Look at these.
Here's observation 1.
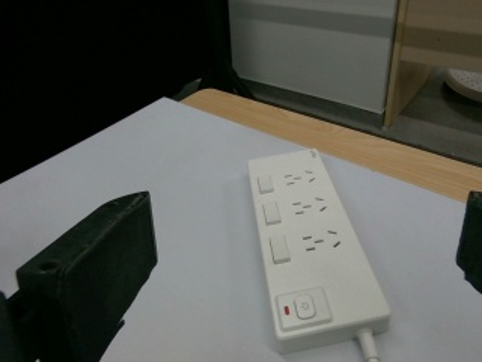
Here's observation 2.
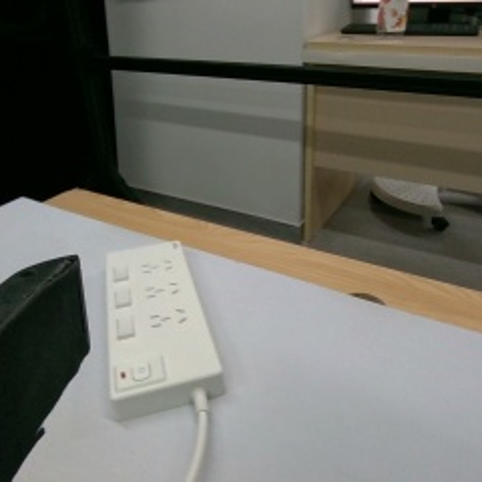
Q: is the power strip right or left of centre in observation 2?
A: Left.
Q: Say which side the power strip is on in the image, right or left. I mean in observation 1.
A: Right.
